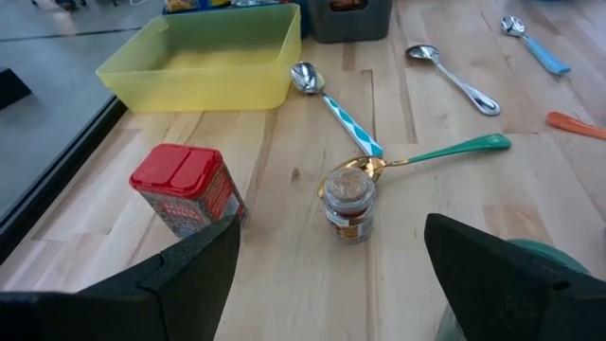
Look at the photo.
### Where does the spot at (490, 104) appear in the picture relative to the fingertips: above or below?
Above

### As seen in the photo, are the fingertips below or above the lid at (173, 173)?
Below

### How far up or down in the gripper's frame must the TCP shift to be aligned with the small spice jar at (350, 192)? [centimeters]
Down 3.5 cm

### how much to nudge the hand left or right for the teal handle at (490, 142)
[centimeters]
Right 17.2 cm

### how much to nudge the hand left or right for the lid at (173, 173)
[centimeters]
Left 10.9 cm

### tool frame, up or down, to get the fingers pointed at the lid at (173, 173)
Down

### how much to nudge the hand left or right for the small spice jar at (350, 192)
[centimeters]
Right 2.2 cm

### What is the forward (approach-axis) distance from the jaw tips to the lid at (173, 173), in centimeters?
11.7 cm

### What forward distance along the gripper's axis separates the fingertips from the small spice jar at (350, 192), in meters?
0.110 m

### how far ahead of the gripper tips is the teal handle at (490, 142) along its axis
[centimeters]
19.6 cm

